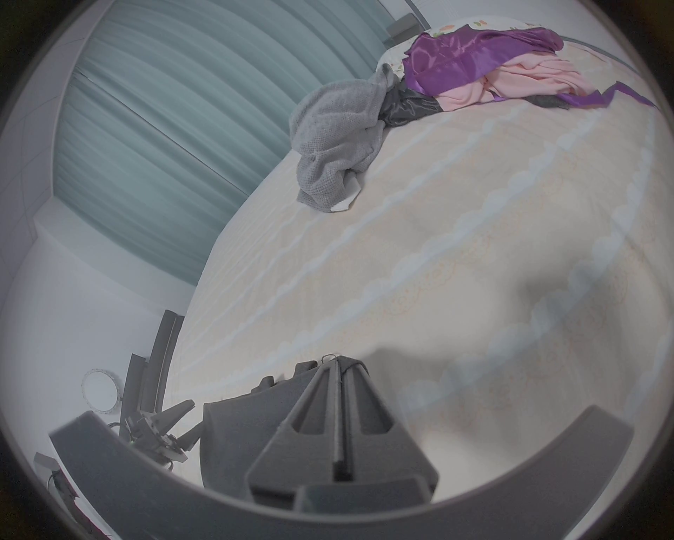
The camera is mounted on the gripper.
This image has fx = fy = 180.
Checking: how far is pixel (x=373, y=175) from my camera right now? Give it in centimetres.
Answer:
21.5 cm.
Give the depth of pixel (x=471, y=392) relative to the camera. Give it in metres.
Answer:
0.068 m.
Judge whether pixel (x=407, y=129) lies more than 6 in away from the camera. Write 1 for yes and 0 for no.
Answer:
1
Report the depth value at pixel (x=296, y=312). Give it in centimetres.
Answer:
18.7 cm.
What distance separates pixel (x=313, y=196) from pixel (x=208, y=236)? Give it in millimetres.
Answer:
1880 mm.
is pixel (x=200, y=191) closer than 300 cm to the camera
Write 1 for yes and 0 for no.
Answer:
1
